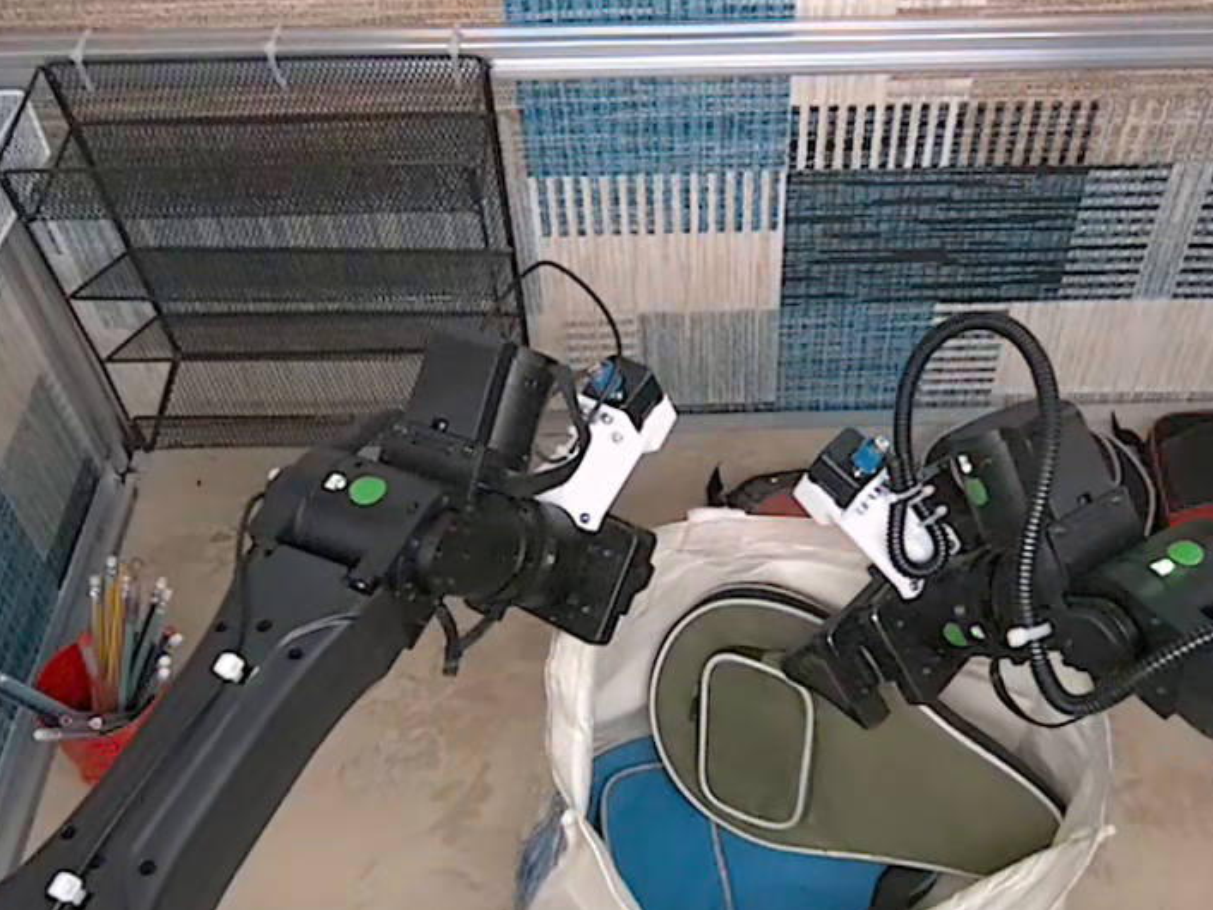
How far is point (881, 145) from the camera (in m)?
1.056
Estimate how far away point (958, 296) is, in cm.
117.8
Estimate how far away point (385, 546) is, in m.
0.532
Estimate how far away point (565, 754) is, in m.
0.714
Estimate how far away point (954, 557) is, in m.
0.713
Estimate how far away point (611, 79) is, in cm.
100.2
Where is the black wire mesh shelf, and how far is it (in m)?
(191, 191), 1.075 m
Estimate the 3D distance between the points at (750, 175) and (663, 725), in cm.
46.8
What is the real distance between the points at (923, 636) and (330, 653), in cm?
33.8
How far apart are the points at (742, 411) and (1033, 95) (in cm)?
39.5
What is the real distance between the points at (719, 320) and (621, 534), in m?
0.551
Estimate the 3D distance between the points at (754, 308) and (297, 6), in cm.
45.1
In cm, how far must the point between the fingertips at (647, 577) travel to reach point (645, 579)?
1.2
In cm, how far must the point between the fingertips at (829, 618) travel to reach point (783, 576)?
5.3
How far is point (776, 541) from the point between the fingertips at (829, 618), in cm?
5.9
